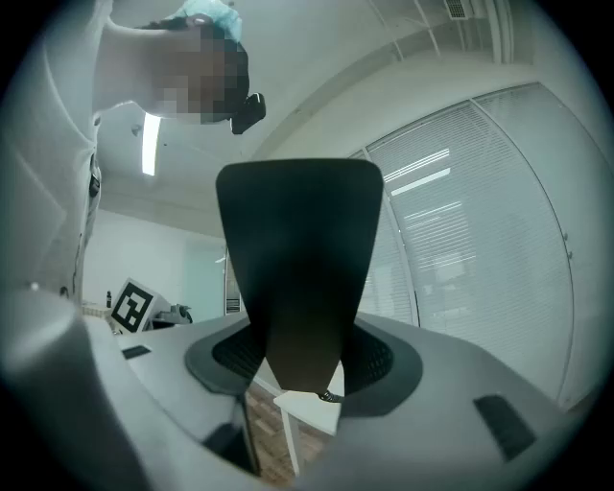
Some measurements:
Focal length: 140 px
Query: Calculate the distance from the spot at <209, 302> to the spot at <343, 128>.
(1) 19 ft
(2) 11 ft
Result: (2) 11 ft
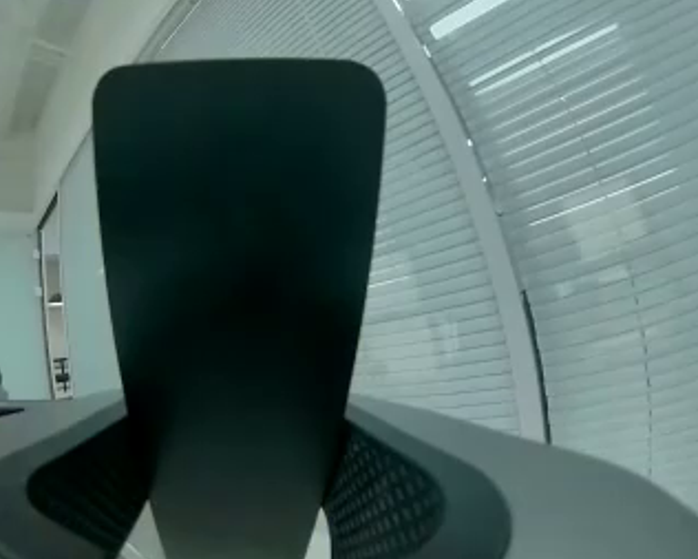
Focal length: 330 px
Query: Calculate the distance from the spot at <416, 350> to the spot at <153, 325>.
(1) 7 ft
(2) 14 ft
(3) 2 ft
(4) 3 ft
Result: (3) 2 ft
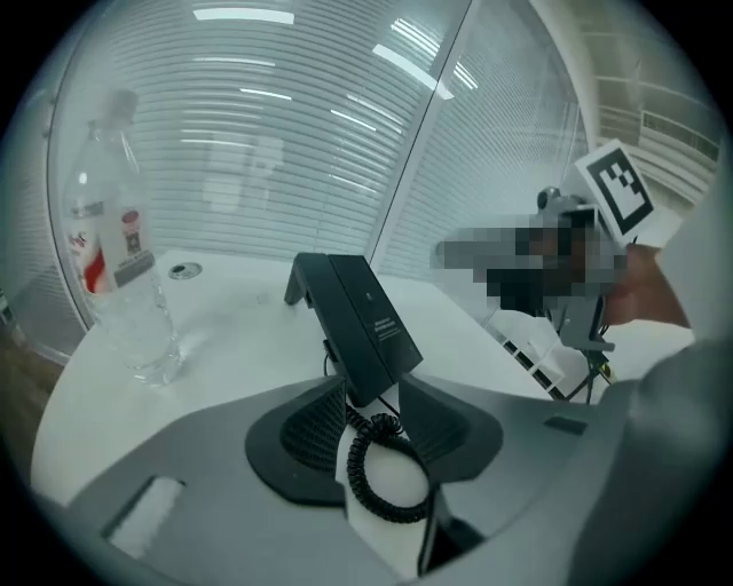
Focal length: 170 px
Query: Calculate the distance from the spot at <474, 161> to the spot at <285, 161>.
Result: 2 ft.
